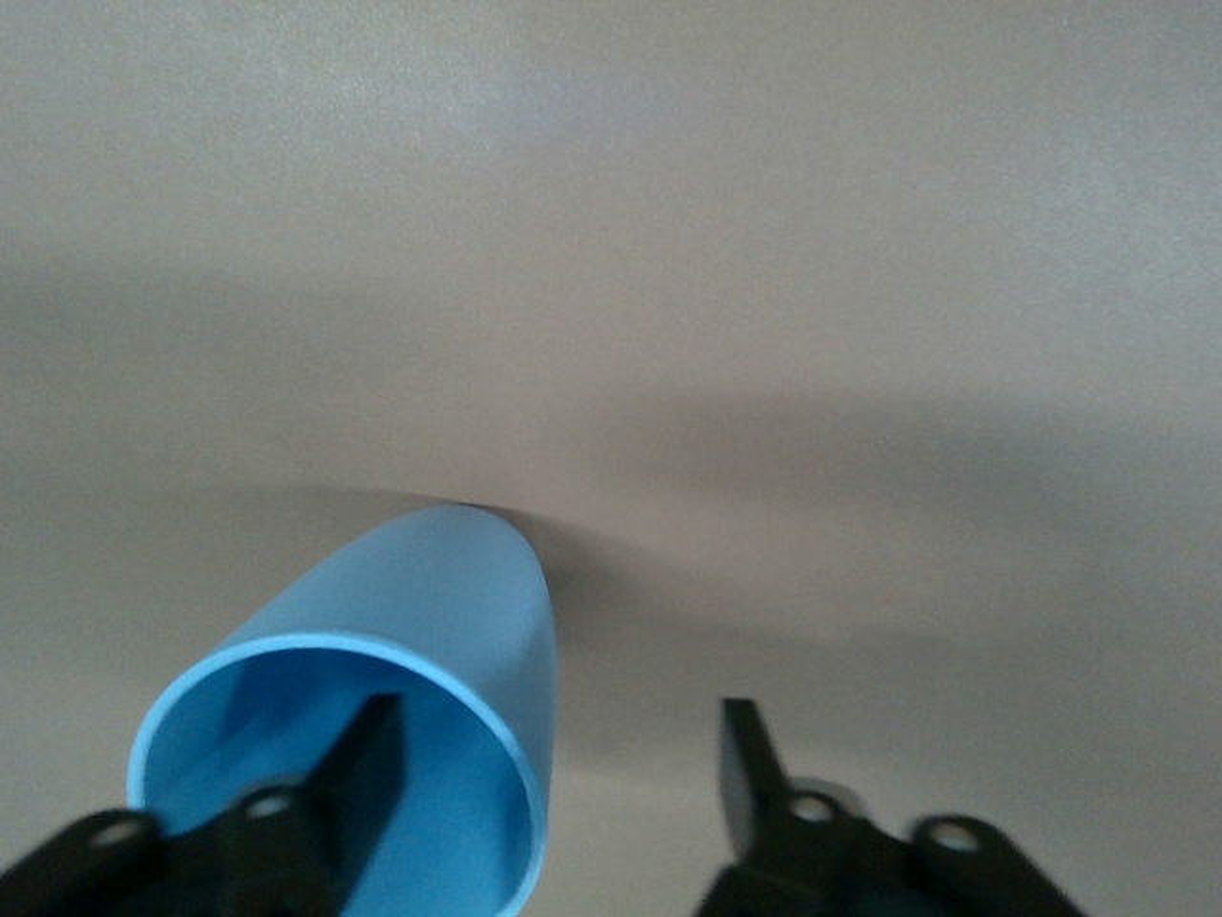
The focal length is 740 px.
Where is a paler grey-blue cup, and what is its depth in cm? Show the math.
Pixel: (430, 612)
Endpoints: (149, 711), (554, 711)
Size in pixels = 554 − 149 = 405 px
Actual size ≈ 7.5 cm
Depth = focal length × actual size / size in pixels = 740 × 7.5 / 405 = 13.7 cm
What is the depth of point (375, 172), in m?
0.20
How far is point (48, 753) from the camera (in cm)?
26.6
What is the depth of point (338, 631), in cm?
12.5
